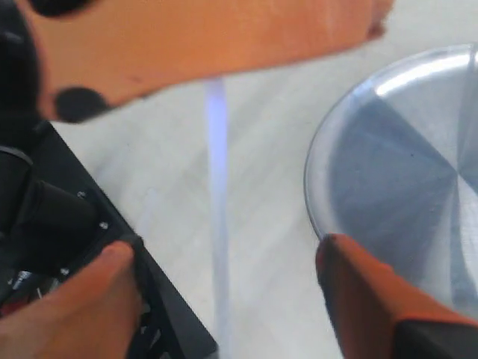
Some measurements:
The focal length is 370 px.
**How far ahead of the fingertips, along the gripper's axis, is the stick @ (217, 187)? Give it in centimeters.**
29.1cm

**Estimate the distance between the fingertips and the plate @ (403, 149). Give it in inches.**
11.0in

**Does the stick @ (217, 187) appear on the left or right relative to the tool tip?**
left

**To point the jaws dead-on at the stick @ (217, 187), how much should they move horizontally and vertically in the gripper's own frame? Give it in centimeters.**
left by 2.0cm / down by 10.3cm

